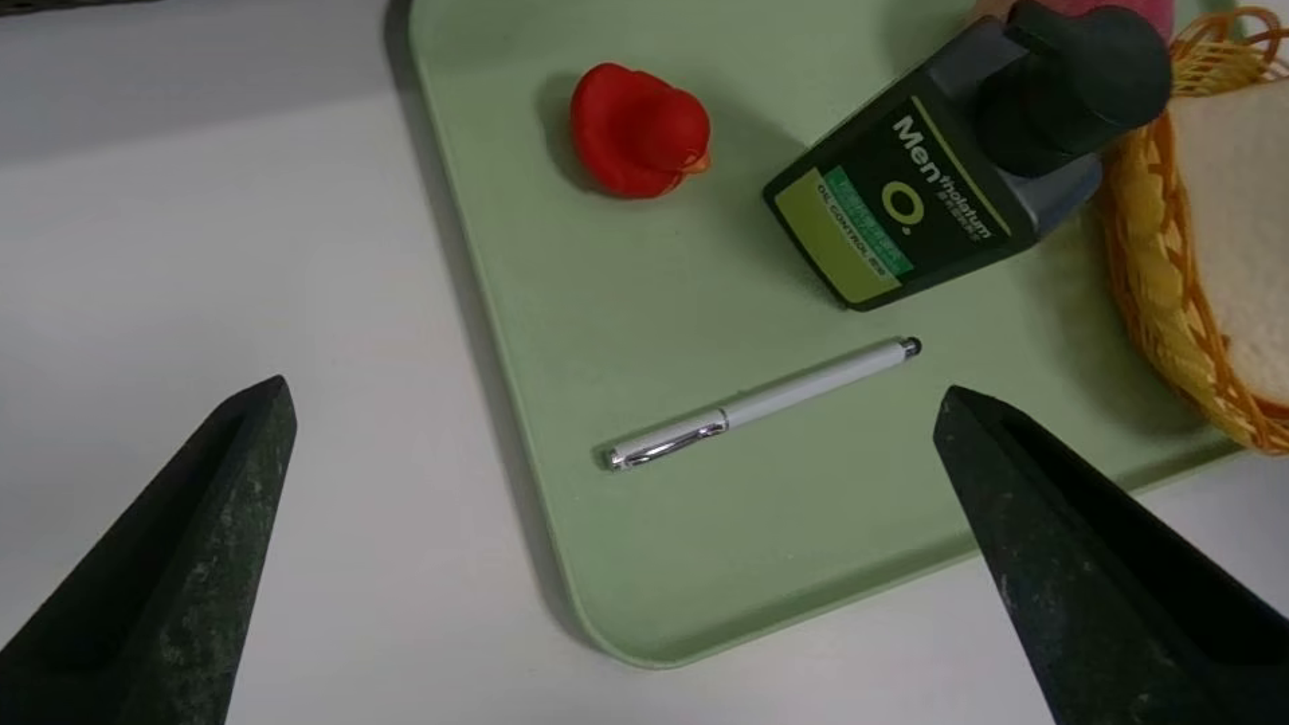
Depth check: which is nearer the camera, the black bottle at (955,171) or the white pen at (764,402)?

black bottle

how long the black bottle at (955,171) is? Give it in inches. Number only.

5.2

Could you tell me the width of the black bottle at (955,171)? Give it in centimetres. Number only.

6.0

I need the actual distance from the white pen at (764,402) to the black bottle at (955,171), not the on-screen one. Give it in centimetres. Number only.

10.5

